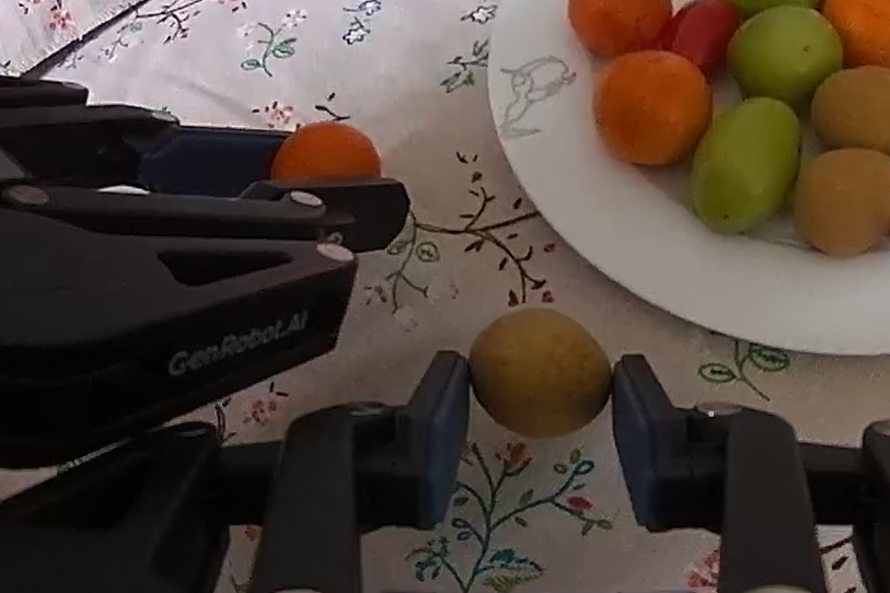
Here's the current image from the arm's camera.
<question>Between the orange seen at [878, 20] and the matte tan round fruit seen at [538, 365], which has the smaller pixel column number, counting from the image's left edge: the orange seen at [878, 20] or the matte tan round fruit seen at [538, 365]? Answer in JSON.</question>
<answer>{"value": "the matte tan round fruit"}</answer>
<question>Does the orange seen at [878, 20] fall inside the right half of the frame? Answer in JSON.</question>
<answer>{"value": "yes"}</answer>
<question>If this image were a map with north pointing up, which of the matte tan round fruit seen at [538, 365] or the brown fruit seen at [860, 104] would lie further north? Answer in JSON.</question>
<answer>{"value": "the brown fruit"}</answer>
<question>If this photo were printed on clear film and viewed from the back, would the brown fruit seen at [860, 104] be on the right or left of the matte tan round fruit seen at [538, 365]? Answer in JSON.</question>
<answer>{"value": "left"}</answer>
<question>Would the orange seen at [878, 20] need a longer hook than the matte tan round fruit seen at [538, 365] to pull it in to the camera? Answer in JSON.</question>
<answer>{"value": "yes"}</answer>
